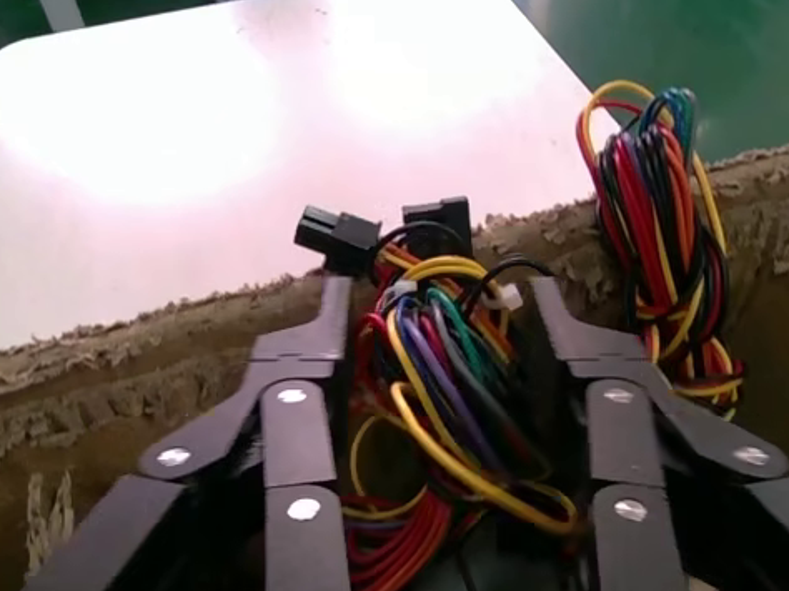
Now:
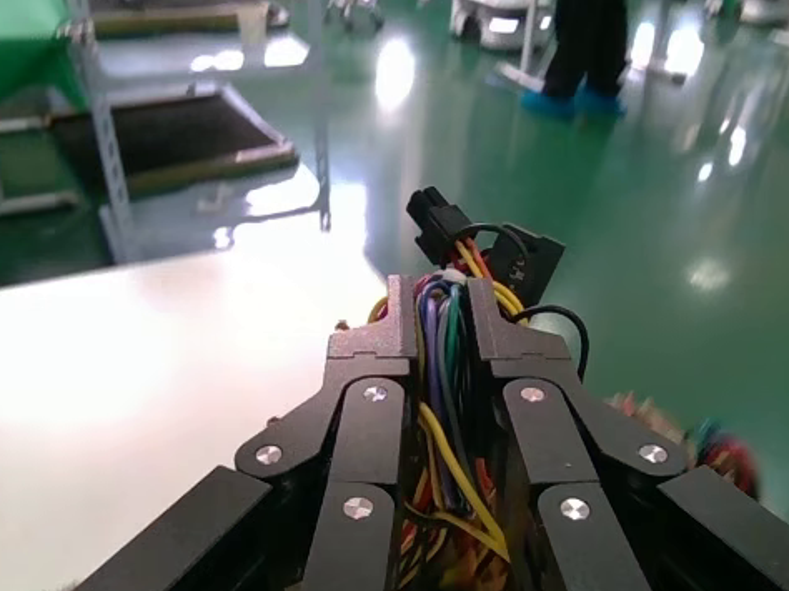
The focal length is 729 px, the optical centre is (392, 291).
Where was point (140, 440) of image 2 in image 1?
[240, 192]
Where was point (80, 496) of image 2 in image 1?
[174, 250]
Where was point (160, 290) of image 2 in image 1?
[262, 27]
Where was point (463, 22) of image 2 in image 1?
out of view
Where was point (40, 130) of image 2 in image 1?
out of view
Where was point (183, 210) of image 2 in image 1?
out of view
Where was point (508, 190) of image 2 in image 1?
out of view
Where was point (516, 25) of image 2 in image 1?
out of view
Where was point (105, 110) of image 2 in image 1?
out of view
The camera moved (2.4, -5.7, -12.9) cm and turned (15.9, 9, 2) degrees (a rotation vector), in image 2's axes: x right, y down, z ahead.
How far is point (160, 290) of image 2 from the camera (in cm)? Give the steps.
Match in image 1: (262, 27)
Lens distortion: small
Without the rotation = (262, 27) rotated by (-15.9, -9, -2) degrees = (145, 241)
Parallax in y = 241 − 290 = -49 px
Pixels from centre = 241 − 291 = -50 px
Depth = (focal length × move down − pixels from centre × move ahead) ÷ parallax = (729 × (-5.7) − (-50) × (-12.9)) ÷ (-49) = (-4155.3 − 645) ÷ (-49) = -4800.3 ÷ (-49) = 98.0 cm
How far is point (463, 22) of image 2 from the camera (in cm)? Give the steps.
Match in image 1: out of view, so can't triangulate
Depth by eye ≈ 462.9 cm
